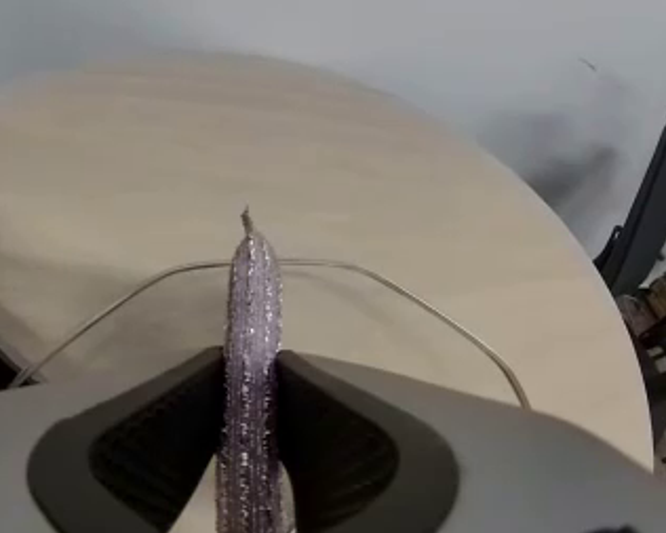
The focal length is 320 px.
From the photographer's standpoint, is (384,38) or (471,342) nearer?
(471,342)

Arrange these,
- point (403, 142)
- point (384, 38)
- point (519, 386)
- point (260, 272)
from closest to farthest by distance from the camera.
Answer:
point (260, 272) → point (519, 386) → point (403, 142) → point (384, 38)

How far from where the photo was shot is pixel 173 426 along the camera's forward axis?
0.081 metres

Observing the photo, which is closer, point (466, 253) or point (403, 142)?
point (466, 253)

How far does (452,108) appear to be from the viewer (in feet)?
2.402

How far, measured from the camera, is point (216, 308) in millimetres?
236

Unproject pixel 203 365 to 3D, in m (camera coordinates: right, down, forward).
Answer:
(-0.041, 0.034, 0.100)

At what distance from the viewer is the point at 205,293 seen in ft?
0.783

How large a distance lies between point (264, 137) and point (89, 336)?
1.011 feet

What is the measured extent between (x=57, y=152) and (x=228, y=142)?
0.205 metres

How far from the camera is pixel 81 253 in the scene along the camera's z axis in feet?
0.686

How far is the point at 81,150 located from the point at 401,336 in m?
0.376

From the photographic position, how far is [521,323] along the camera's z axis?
0.346 meters

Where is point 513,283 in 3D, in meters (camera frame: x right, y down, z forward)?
(0.213, 0.027, 0.379)

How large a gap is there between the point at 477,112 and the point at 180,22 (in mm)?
743

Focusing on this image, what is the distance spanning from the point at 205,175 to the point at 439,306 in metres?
0.270

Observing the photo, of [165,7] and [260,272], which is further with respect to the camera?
[165,7]

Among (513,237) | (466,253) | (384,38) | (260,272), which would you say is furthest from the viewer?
(384,38)

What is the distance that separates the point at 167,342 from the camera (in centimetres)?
20.8

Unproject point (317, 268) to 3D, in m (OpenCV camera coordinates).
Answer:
(-0.014, 0.002, 0.294)

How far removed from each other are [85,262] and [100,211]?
0.057 m

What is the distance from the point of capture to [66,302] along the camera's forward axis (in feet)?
0.613

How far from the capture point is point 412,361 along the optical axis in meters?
0.273
